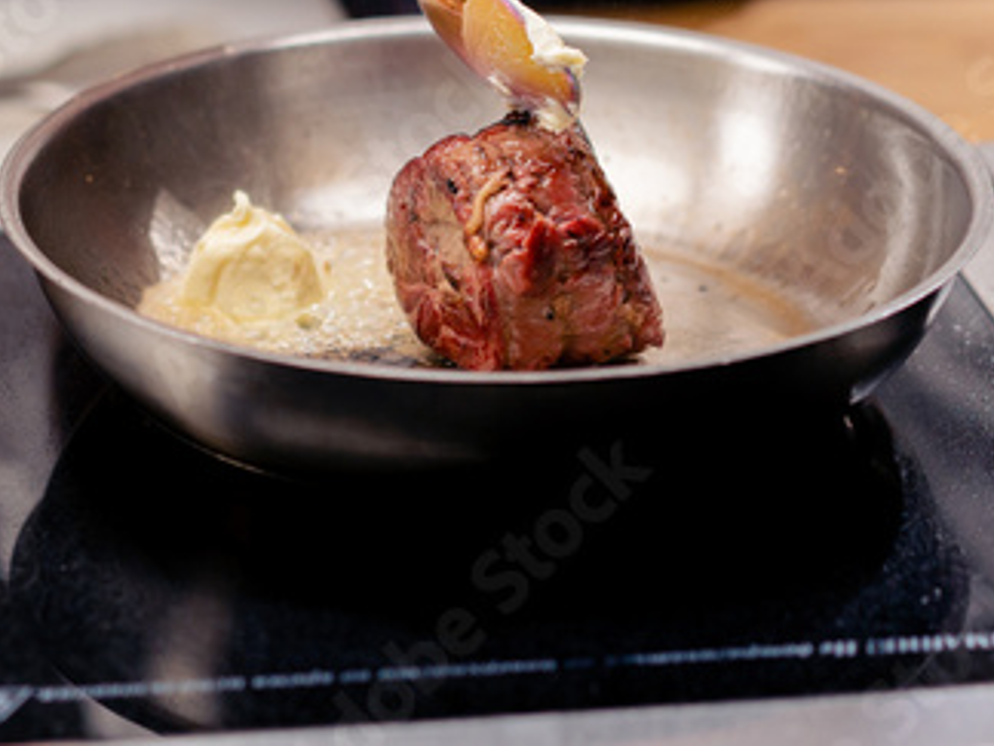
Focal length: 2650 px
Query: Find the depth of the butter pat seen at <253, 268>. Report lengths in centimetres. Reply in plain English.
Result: From the viewpoint of this photo, the butter pat seen at <253, 268> is 75.1 cm away.
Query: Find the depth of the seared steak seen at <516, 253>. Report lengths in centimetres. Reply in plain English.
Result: From the viewpoint of this photo, the seared steak seen at <516, 253> is 69.8 cm away.
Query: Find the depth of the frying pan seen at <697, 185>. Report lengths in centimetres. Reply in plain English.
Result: From the viewpoint of this photo, the frying pan seen at <697, 185> is 82.6 cm away.
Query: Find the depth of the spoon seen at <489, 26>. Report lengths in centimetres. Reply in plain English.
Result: From the viewpoint of this photo, the spoon seen at <489, 26> is 73.2 cm away.
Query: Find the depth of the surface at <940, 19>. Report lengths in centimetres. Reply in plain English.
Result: From the viewpoint of this photo, the surface at <940, 19> is 106.4 cm away.
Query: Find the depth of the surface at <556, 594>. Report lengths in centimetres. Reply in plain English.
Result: From the viewpoint of this photo, the surface at <556, 594> is 64.0 cm away.
